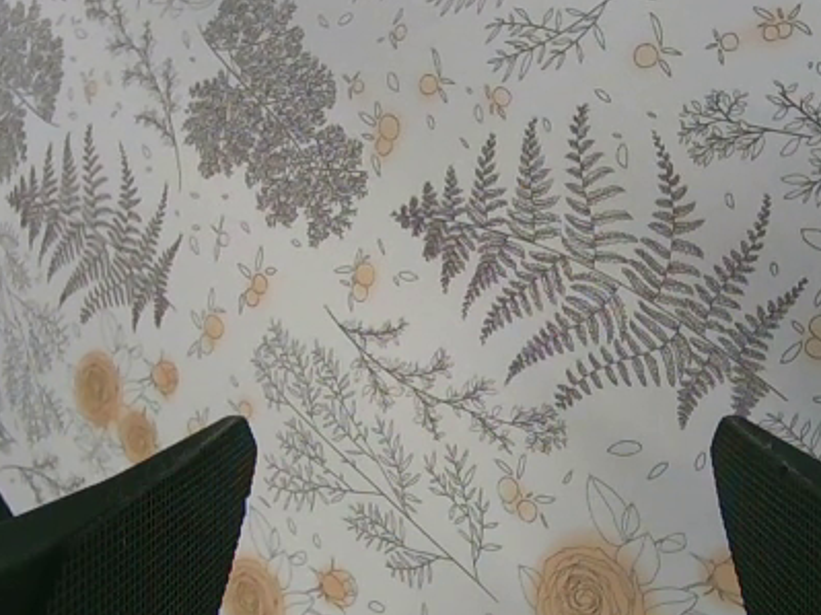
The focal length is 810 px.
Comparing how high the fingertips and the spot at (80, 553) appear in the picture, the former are higher.
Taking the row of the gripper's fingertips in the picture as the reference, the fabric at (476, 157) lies above it.
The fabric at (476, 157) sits 175 mm from the gripper's fingertips.
